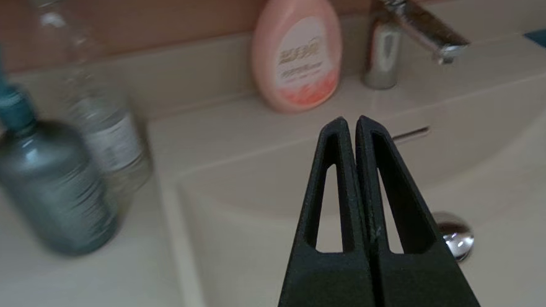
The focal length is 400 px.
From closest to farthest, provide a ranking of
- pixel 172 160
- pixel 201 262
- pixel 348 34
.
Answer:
pixel 201 262
pixel 172 160
pixel 348 34

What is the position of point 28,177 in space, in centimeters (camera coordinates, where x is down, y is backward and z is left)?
(1.9, -34.1, 19.4)

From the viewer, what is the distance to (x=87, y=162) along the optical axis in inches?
14.91

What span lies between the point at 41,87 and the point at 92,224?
0.146 m

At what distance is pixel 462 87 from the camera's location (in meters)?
0.518

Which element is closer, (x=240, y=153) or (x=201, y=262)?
(x=201, y=262)

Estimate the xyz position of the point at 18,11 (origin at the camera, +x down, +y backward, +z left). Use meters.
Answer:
(-0.137, -0.409, 0.244)

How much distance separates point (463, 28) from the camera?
1.864 ft

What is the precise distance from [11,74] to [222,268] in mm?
290

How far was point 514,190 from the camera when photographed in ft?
1.721

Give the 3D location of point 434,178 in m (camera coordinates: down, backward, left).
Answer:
(0.036, -0.543, -0.227)

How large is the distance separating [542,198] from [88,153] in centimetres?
54.8

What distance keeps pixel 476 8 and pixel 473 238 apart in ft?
1.082

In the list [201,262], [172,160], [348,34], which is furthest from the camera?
[348,34]

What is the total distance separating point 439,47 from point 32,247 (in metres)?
0.452

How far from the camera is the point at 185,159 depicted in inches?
17.46

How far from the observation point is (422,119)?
49.8 cm

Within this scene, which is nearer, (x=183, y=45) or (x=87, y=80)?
(x=87, y=80)

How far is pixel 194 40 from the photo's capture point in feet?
1.582

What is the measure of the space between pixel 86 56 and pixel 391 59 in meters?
0.338

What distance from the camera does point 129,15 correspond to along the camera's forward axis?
1.448ft

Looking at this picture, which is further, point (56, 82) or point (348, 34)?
point (348, 34)

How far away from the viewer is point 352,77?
0.545 m
